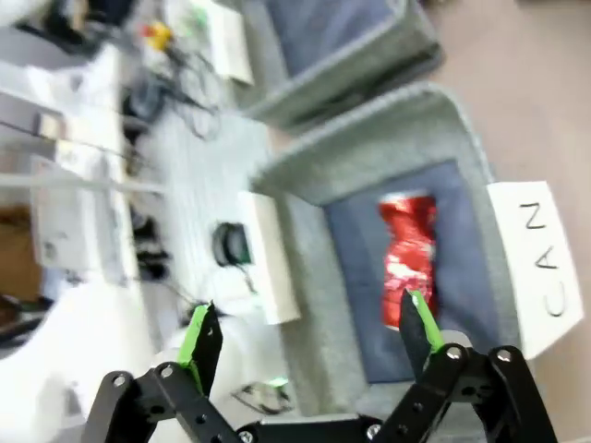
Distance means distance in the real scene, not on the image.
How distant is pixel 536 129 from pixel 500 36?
0.109 m

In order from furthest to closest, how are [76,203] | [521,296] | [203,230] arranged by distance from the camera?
[76,203], [203,230], [521,296]

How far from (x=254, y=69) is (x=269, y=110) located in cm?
11.7

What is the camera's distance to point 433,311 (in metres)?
0.309

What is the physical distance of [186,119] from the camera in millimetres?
791

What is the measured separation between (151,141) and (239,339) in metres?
0.705

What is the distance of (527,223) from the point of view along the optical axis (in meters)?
0.206

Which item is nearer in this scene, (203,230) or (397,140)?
(397,140)

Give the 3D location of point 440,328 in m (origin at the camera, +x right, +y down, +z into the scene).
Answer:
(0.150, 0.104, 0.314)

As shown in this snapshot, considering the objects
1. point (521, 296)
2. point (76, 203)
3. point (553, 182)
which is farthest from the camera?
point (76, 203)

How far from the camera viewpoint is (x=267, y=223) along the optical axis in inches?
13.49

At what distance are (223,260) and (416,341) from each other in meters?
0.515

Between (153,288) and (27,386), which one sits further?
(153,288)

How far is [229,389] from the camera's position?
1.344 feet

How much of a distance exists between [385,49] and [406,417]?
0.967ft

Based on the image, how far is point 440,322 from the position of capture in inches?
12.38

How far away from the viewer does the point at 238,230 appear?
1.977 feet

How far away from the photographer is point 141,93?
0.870 metres

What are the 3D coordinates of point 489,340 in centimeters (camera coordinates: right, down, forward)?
(19.2, 11.2, 28.0)

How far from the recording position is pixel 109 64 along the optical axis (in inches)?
33.56

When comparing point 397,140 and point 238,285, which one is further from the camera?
point 238,285

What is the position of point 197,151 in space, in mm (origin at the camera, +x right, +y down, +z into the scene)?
(-238, -183, 774)

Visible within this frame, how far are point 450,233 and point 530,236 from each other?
10.8cm
